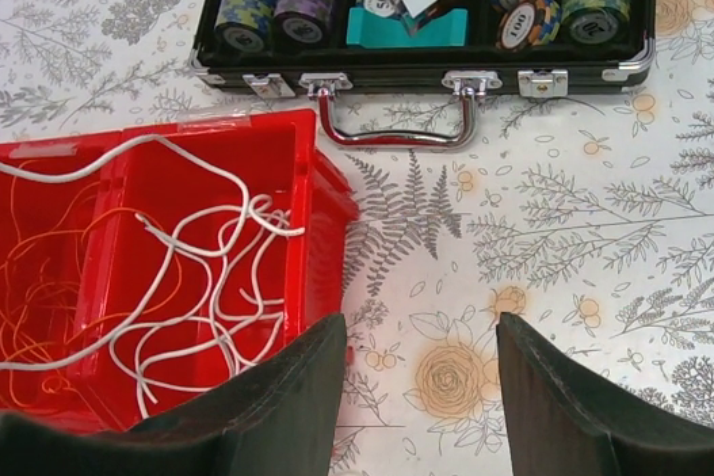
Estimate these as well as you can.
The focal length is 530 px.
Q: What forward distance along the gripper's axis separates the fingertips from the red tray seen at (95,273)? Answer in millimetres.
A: 94 mm or so.
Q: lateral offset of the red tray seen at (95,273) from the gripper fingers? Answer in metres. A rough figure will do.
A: Roughly 0.18 m to the left.
